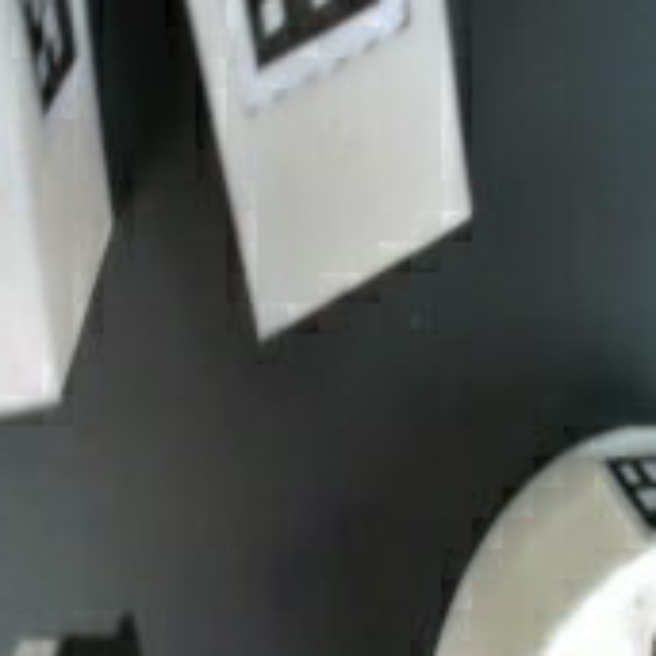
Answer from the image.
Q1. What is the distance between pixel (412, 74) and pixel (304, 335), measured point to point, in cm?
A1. Approximately 5.0 centimetres.

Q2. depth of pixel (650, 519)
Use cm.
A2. Approximately 11.5 centimetres.

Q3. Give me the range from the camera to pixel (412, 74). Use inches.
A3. Approximately 3.6 inches.

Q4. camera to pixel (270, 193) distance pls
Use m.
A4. Approximately 0.094 metres.

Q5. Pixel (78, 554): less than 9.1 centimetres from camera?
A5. Nope.

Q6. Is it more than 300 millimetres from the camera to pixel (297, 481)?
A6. Nope.

